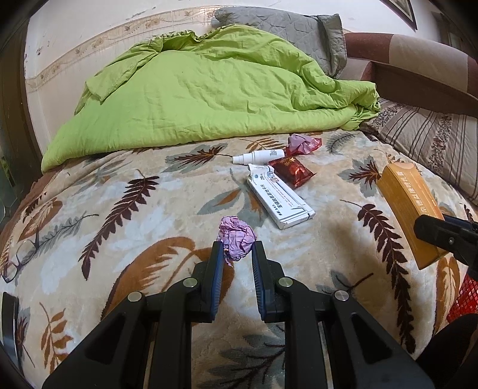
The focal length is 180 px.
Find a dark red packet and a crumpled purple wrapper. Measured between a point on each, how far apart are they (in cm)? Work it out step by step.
Dark red packet: at (293, 171), depth ~ 28.6 cm
Crumpled purple wrapper: at (237, 238), depth ~ 12.0 cm
Offset in the image plane ~ 11.5 cm
Depth offset = 28.6 - 12.0 = 16.6 cm
Total distance = sqrt(offset in the image plane**2 + depth offset**2) = sqrt(11.5**2 + 16.6**2) = 20.2 cm
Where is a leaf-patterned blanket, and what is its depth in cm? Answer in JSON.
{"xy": [134, 215], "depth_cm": 24.0}
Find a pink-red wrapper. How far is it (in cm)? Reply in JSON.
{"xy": [302, 144], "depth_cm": 34.2}
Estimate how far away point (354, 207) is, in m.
0.238
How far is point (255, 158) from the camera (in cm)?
33.1
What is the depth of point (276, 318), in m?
0.065
